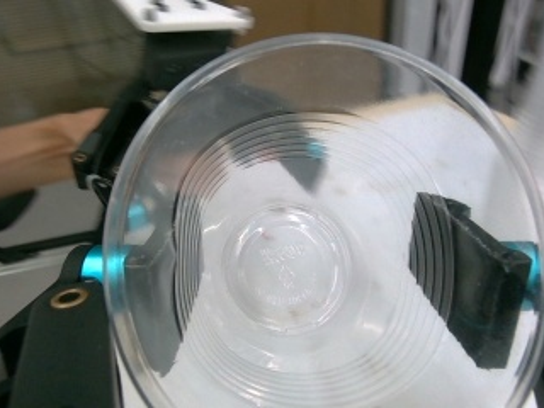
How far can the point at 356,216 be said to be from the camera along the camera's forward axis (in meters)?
0.127

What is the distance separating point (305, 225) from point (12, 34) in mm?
1891

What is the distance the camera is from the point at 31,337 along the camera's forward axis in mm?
55

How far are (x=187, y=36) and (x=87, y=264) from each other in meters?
0.184

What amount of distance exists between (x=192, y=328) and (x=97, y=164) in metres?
0.138

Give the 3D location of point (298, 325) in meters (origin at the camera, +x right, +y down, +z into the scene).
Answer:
(0.008, 0.037, 0.111)

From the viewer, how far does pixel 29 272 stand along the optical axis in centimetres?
142.2

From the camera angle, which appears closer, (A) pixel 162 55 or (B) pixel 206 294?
(B) pixel 206 294

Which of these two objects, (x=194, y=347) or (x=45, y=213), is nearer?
(x=194, y=347)

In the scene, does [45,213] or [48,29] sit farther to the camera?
[45,213]

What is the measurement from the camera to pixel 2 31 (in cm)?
149.3

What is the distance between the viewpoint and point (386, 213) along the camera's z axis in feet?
0.409

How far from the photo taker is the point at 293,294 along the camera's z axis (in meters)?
0.114

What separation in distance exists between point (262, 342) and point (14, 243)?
181.5cm

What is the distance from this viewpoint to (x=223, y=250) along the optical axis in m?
0.118

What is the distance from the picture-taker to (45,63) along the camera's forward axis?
1.583 metres

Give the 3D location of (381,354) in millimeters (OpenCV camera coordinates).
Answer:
(31, 42, 103)

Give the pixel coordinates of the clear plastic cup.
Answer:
[317, 230]
